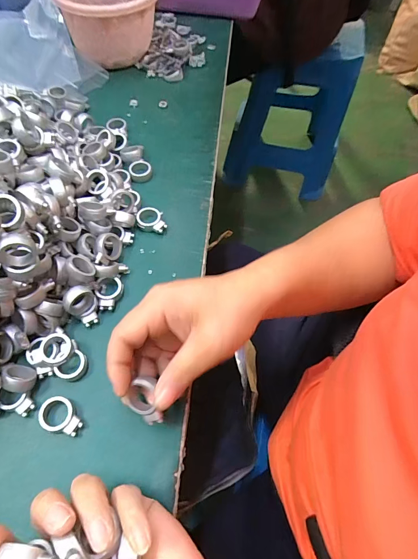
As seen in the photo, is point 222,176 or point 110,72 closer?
point 110,72

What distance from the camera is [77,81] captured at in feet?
1.548

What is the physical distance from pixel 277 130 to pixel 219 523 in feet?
4.452

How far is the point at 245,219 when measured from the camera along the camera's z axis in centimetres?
135.6

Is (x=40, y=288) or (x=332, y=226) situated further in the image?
(x=332, y=226)

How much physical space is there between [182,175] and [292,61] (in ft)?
3.035

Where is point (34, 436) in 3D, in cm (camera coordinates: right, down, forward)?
(-13.7, 12.2, 23.7)

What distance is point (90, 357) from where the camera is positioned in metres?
0.274

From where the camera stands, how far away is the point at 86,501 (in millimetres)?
170

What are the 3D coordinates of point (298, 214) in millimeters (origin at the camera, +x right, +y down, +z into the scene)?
(327, -241, 1328)

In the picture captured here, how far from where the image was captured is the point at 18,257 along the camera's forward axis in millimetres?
241

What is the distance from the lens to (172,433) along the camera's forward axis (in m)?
0.248

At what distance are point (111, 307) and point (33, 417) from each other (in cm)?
11.0

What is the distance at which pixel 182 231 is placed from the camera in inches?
14.01

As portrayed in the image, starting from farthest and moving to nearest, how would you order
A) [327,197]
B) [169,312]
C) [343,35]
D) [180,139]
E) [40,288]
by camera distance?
[327,197], [343,35], [180,139], [40,288], [169,312]

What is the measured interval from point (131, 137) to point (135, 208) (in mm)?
126

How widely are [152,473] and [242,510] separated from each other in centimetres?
23.5

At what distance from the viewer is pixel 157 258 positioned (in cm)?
33.4

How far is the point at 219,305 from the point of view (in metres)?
0.221

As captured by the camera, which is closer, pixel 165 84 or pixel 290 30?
pixel 165 84

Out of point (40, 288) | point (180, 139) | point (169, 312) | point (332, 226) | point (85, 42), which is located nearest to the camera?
point (169, 312)

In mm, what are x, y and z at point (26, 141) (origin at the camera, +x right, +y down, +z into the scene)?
(-174, -129, 303)

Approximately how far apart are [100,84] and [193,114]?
153 millimetres
